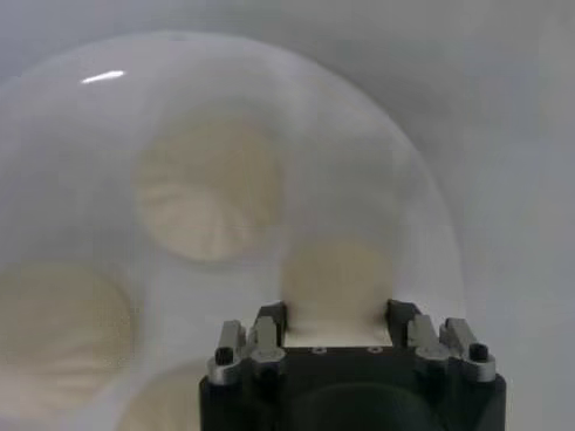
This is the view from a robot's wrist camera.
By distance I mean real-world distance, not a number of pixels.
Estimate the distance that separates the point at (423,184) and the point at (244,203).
11.0 centimetres.
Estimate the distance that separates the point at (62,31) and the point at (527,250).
33.5 centimetres.
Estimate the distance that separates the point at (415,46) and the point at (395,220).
12.0 centimetres.
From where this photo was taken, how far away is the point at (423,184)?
23.4 centimetres.
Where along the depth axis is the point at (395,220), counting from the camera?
24.1 centimetres.
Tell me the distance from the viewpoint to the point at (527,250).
27.5 centimetres.
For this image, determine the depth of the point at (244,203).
23.3 centimetres.
